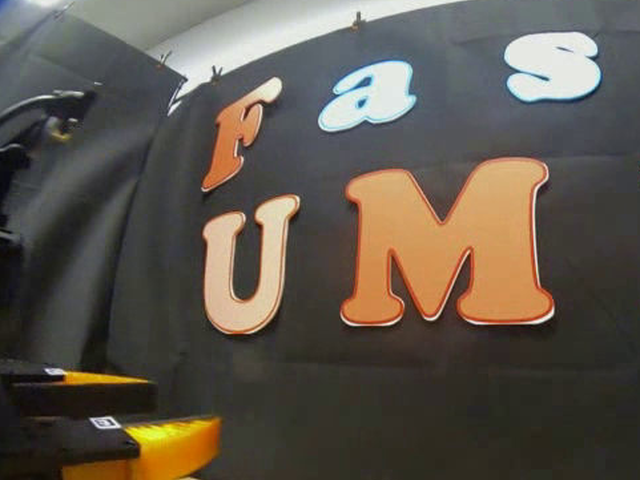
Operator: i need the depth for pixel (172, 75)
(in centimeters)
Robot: Close to 130.0 cm.
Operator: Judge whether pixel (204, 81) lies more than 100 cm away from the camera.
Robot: Yes
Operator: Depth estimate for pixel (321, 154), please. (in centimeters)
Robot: I'd estimate 87.5 cm.
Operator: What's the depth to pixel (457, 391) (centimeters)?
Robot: That's 58.4 cm.
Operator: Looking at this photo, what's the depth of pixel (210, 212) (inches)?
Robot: Looks like 41.9 in.
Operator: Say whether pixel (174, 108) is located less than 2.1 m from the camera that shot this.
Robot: Yes
